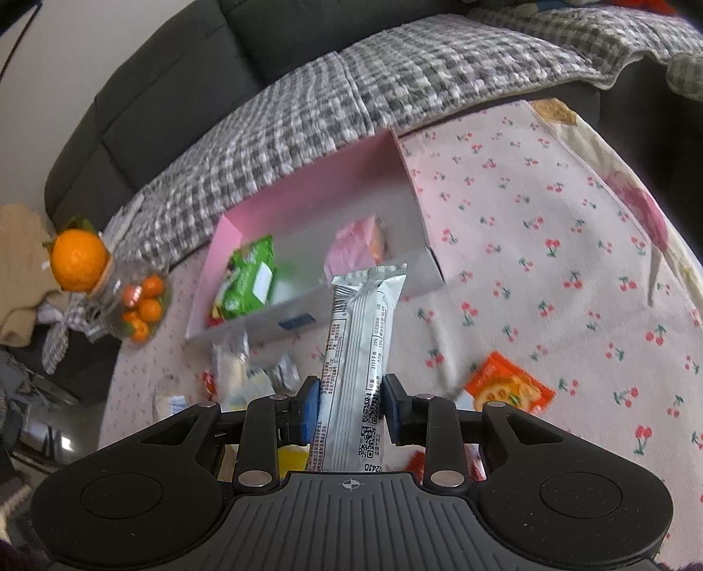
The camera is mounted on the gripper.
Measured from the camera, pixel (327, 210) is 0.368 meters away.
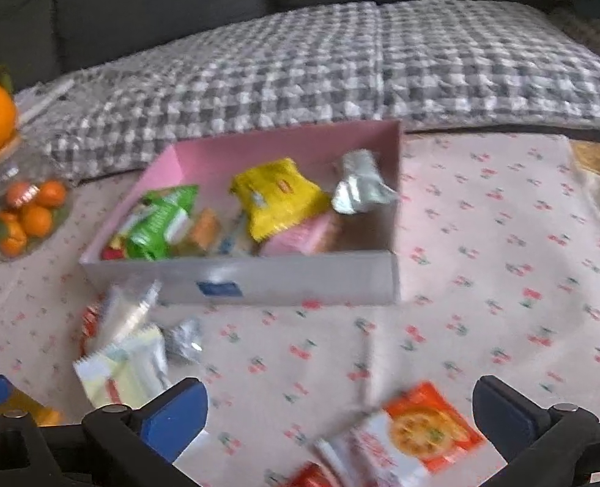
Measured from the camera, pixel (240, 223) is 0.367 meters away.
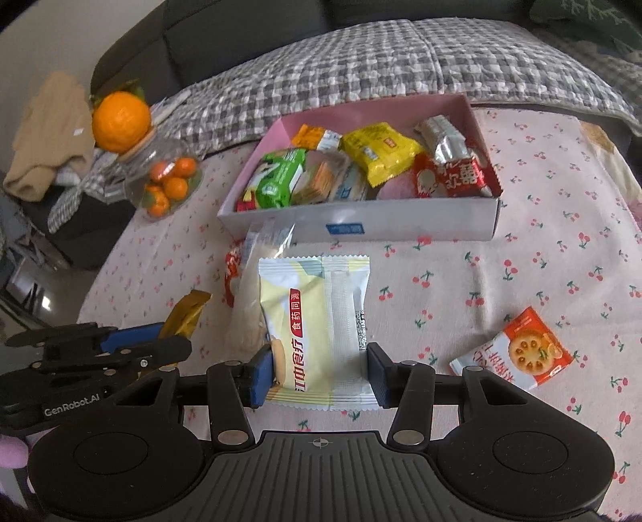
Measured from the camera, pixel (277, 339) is 0.132 meters away.
